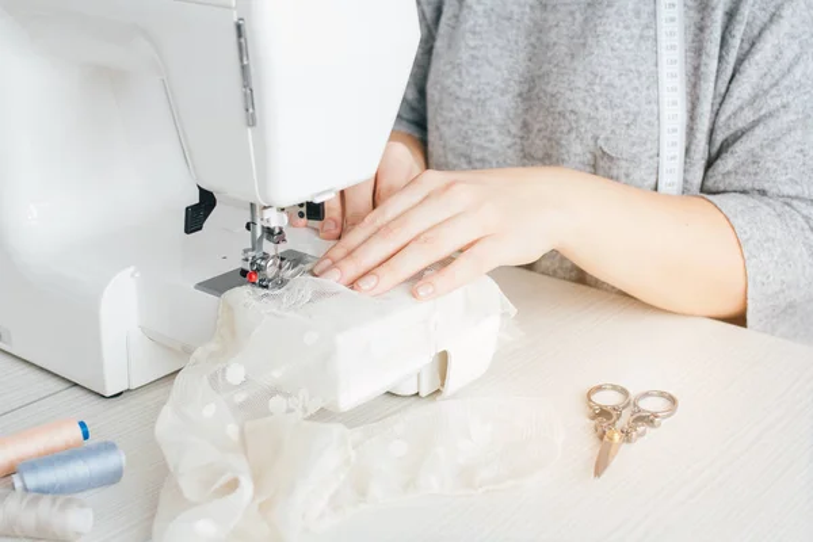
The overall length of the blue thread spool near (72,470) works out to 3.1 in.
The width of the blue thread spool near (72,470) is 1.2 in.
To fit around the scissors near (633,422), the fingers should spread 1.9 in.
